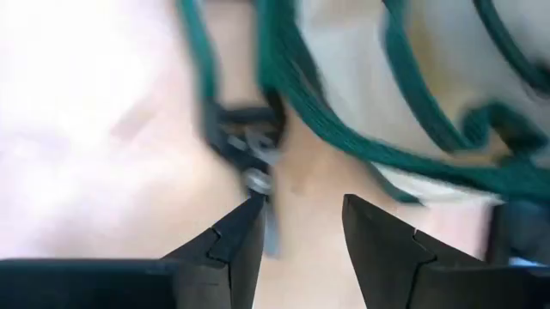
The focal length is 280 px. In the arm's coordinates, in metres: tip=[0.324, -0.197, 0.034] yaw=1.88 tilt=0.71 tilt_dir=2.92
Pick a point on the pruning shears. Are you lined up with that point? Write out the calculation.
Pruning shears: pixel (249, 159)
Spot straight below the gripper: (266, 211)
Error right in the image ≈ -0.012 m
Error up in the image ≈ 0.025 m
Image right, in the arm's axes = (cos(yaw), sin(yaw)) = (cos(1.88), sin(1.88)) = (-0.304, 0.953)
Image up, in the arm's axes = (-sin(yaw), cos(yaw)) = (-0.953, -0.304)
Move = error right * image right + error up * image up = -0.012 * (-0.304, 0.953) + 0.025 * (-0.953, -0.304) = (-0.020, -0.019) m
New position = tip + move = (0.324, -0.197) + (-0.020, -0.019) = (0.304, -0.216) m
Length of the move = sqrt((-0.020)^2 + (-0.019)^2) = 0.028 m
Lined up (within 0.02 m)? 0.028 >= 0.02, so no
